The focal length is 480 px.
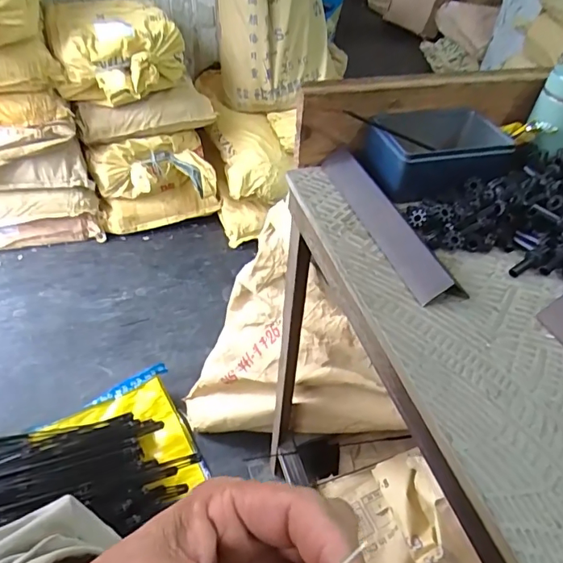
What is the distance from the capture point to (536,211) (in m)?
0.499

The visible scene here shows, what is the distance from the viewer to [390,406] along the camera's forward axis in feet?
2.934

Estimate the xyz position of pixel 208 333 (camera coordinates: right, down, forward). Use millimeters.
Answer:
(-218, 155, 1443)

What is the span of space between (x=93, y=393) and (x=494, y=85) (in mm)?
1185

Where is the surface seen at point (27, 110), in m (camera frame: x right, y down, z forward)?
(-0.783, -0.529, 1.489)

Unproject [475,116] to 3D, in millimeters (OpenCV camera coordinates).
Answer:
(243, -207, 605)

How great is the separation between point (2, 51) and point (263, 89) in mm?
813

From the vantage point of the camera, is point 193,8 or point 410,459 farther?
point 193,8

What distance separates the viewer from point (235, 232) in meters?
1.745

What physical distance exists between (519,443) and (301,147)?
1.268ft

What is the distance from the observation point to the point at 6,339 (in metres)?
1.429

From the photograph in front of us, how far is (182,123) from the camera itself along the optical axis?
163.0 cm

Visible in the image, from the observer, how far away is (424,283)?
17.23 inches

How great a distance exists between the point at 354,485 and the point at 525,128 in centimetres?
75.6

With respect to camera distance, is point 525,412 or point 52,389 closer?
point 525,412

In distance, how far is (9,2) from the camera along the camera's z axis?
1.274 meters

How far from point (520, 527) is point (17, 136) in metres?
1.639

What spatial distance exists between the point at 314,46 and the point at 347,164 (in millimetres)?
1364

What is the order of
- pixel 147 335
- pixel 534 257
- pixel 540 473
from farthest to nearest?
pixel 147 335 > pixel 534 257 > pixel 540 473

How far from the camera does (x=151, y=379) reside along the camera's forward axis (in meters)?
1.242

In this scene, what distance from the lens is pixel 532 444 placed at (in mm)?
341

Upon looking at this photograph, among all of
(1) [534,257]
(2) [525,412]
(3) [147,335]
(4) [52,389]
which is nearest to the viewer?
(2) [525,412]

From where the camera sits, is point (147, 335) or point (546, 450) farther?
point (147, 335)
